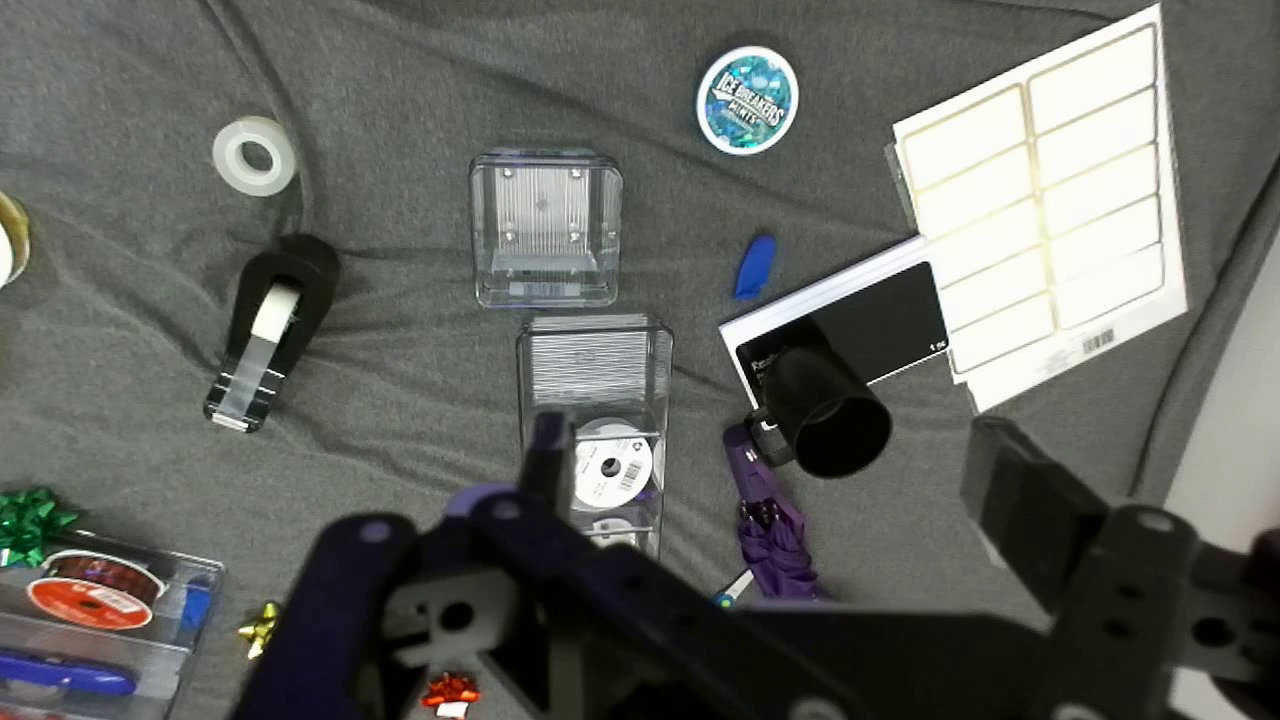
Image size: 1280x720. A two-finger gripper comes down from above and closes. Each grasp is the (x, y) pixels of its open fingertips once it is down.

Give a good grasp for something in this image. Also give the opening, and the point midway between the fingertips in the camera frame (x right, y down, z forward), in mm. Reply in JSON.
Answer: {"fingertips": [[221, 309], [324, 345]], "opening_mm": 77, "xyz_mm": [-287, -28, 574]}

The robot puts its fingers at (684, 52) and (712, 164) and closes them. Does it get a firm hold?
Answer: No

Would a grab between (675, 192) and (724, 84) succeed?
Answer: No

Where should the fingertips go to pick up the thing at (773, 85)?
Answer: [[710, 150], [777, 46]]

